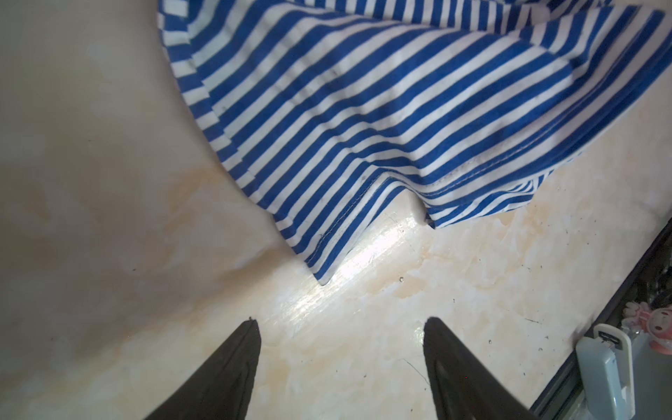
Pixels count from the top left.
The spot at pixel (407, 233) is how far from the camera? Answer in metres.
0.163 m, roughly.
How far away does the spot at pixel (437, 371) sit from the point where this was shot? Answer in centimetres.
Looks like 8.3 cm.
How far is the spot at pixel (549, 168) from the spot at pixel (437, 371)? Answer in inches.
Around 3.8 in, point to point.
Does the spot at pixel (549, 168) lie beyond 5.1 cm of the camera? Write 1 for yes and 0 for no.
1
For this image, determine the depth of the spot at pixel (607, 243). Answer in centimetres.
Around 28.7 cm.
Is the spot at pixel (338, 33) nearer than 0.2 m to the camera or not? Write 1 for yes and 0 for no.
1
